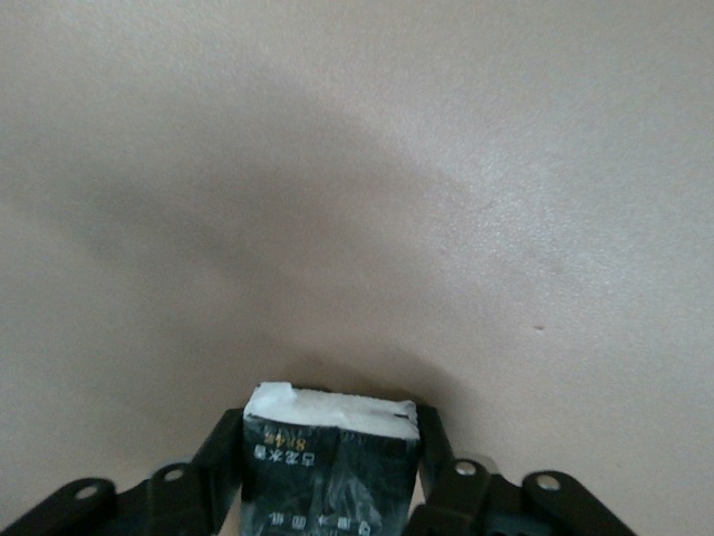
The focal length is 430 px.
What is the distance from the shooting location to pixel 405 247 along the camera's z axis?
13.9 centimetres

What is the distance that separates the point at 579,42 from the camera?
0.419 feet

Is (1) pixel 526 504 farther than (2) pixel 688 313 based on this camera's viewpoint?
No

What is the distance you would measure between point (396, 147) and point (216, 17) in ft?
0.22

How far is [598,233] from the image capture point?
0.14 m

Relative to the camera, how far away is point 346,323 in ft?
0.47

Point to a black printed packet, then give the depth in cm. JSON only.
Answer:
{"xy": [329, 476], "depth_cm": 12.2}

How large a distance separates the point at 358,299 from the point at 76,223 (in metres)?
0.10

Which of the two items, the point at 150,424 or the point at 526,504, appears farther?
the point at 150,424

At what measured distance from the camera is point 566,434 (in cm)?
14.8

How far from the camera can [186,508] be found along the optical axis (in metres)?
0.09

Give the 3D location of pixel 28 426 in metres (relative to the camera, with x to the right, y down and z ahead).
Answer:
(-0.119, 0.056, 0.154)

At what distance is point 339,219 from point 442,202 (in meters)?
0.03

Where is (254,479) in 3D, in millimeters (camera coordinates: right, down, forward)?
(-30, 59, 122)

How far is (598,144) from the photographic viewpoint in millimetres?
132

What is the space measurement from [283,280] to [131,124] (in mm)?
69

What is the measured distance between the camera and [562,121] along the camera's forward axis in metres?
0.13

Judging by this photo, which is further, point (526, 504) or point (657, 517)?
point (657, 517)
